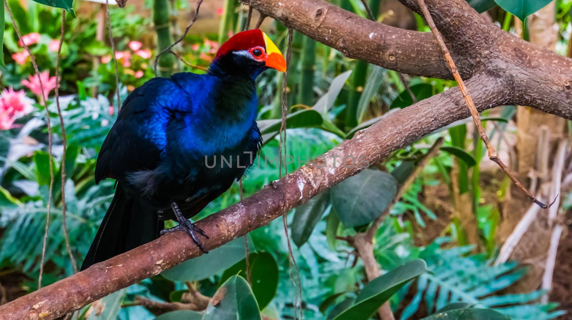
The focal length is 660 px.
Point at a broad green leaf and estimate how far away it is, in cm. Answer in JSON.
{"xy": [208, 262], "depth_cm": 98.8}
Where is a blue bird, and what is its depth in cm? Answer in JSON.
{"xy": [181, 146], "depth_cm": 88.0}
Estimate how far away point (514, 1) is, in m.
0.74
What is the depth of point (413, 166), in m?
1.17
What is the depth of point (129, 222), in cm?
103.0
